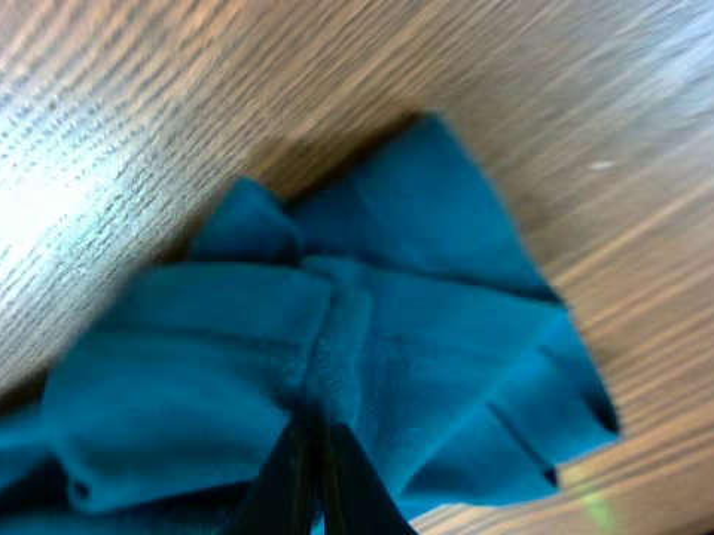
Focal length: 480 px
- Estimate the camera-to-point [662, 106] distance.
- 129 millimetres
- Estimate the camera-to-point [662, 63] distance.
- 122 millimetres
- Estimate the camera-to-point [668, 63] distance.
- 123 millimetres
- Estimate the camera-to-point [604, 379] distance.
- 192 millimetres
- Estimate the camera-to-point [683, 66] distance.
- 123 millimetres
